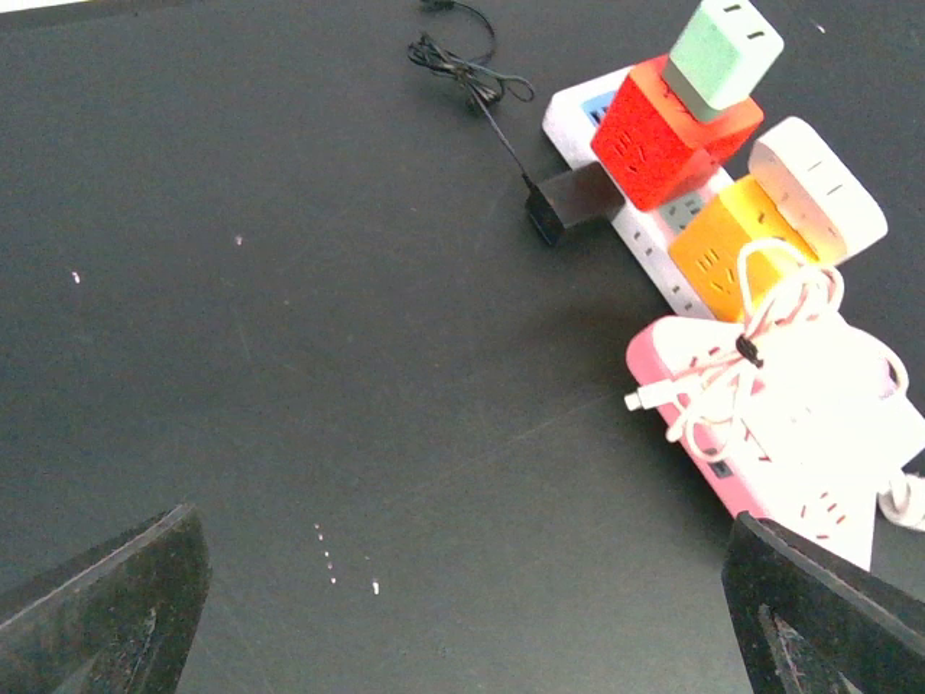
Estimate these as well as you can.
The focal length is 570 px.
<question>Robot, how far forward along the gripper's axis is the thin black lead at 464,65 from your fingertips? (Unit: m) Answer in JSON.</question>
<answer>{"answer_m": 0.36}</answer>
